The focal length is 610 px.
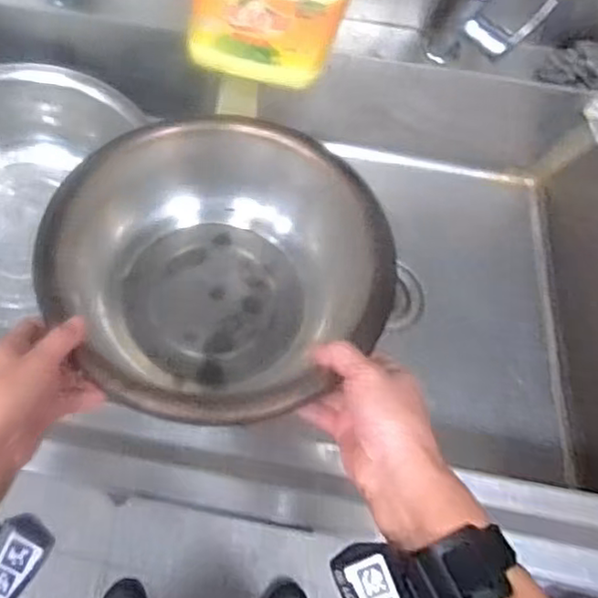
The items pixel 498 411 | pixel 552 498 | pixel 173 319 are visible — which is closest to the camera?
pixel 173 319

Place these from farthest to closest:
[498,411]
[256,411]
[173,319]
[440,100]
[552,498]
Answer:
[498,411]
[440,100]
[552,498]
[173,319]
[256,411]

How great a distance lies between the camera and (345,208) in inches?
23.03

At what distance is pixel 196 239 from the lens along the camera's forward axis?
676mm

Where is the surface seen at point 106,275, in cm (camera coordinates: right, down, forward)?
(-19.1, -2.2, 59.6)

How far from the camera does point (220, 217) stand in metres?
0.623

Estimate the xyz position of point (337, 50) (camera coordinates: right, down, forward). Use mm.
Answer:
(58, -361, 872)

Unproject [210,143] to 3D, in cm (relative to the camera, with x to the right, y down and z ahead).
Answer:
(-8.8, -15.5, 59.8)

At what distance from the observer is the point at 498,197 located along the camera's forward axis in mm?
1121

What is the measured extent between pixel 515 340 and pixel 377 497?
0.685 m

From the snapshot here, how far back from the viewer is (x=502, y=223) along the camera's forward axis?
3.656 ft

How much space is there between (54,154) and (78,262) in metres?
0.440

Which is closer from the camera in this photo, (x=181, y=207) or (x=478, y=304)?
(x=181, y=207)

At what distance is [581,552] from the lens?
2.410ft

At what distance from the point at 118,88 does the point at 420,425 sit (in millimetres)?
673

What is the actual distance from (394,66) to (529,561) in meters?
0.597

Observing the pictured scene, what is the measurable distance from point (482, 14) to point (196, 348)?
1.922ft

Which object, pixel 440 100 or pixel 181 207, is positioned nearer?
pixel 181 207

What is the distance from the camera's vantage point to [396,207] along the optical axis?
1.107 metres

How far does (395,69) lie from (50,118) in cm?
54.2

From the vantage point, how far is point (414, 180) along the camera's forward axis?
1.105 m

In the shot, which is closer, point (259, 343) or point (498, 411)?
point (259, 343)

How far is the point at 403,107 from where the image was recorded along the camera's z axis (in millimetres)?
985
